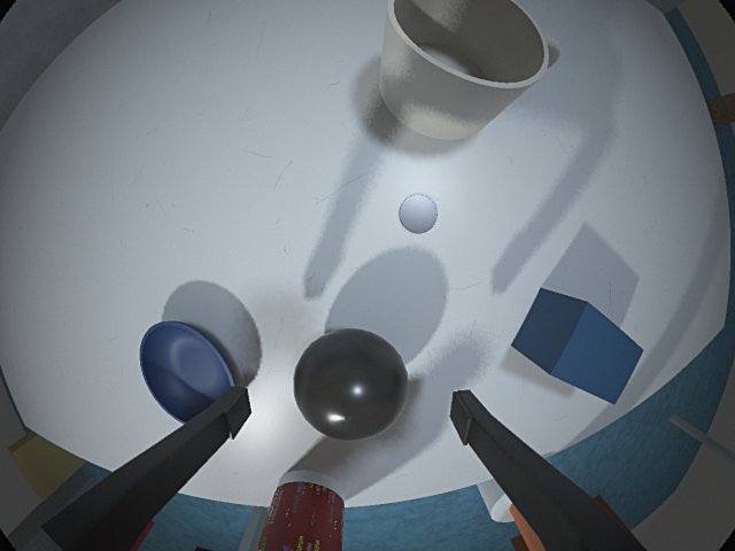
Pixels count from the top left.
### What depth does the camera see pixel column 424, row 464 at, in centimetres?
21cm from the camera.

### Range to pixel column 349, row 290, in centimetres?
Close to 19cm.

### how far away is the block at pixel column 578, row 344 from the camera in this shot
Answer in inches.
That's 5in.

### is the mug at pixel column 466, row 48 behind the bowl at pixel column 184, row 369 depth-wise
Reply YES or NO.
NO

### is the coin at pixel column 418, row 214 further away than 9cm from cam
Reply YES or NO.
YES

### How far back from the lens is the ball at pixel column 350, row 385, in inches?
Approximately 5in.

